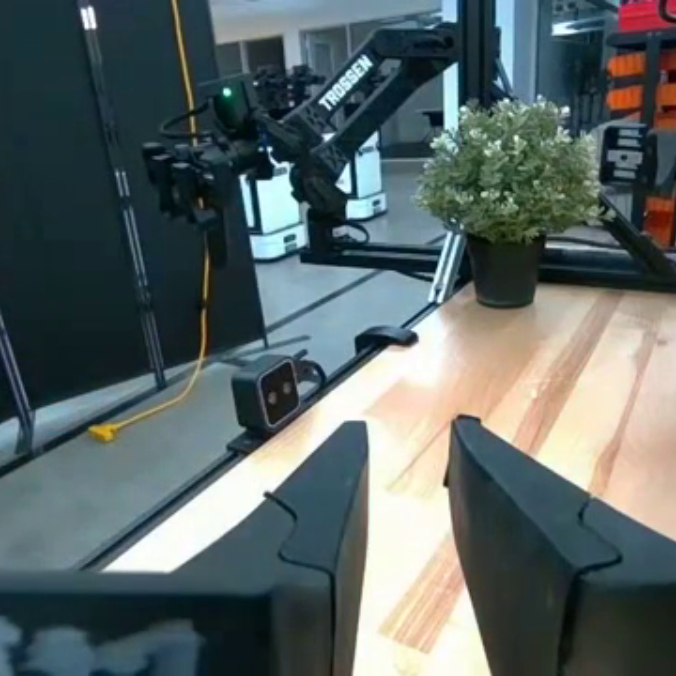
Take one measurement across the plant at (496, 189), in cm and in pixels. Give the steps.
True size ≈ 15.9 cm
Edge pixels: (432, 143), (555, 232)
Apparent size = sqrt((555 - 432)^2 + (232 - 143)^2) = 152 px
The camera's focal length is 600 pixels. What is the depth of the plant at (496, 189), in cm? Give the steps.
Distance = focal length * true size / apparent size = 600 * 15.9 / 152 = 62.8 cm
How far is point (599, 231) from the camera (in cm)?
72.5
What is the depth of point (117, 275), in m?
2.138
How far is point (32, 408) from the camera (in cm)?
199.1
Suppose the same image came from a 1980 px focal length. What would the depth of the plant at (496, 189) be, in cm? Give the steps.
Distance = focal length * true size / apparent size = 1980 * 15.9 / 152 = 207.1 cm
